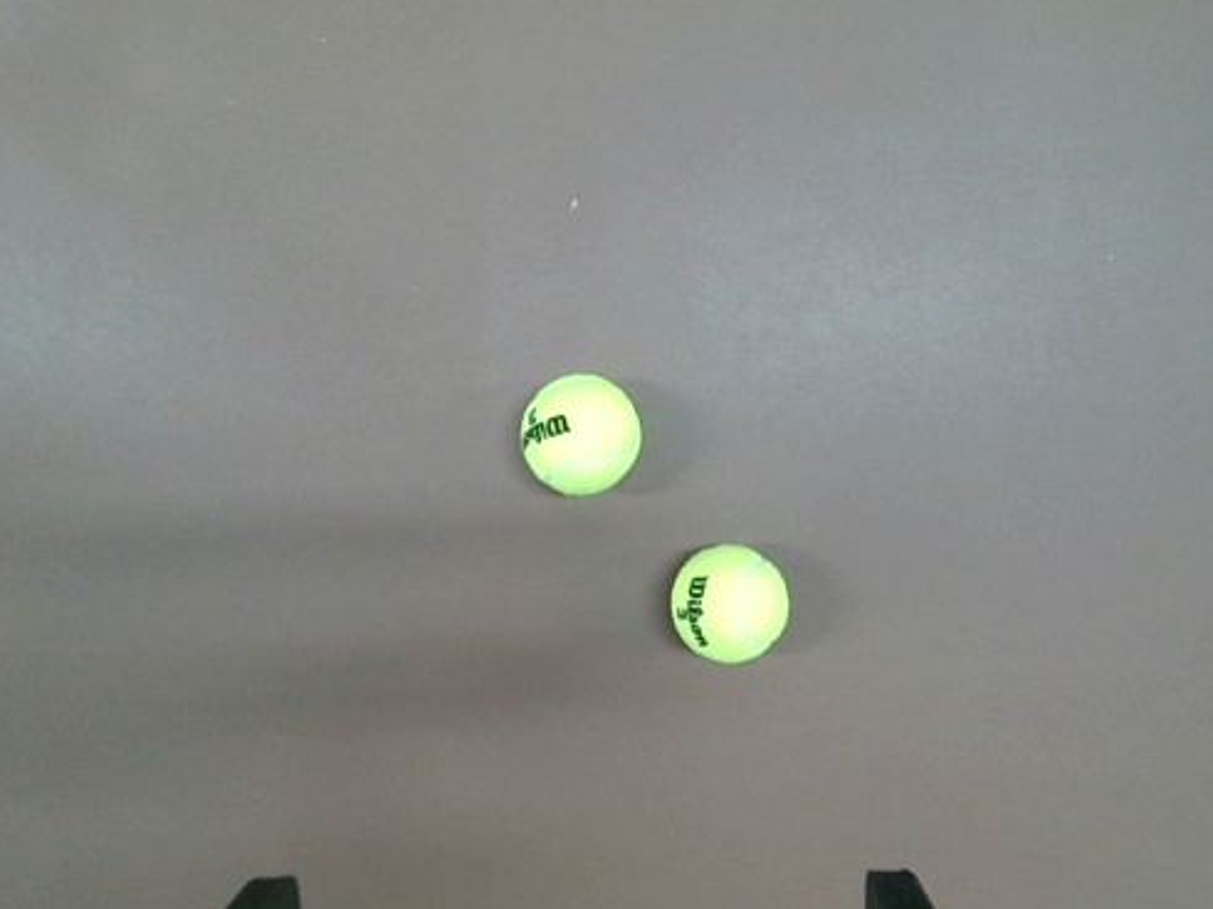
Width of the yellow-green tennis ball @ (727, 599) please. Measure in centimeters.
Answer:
6.4
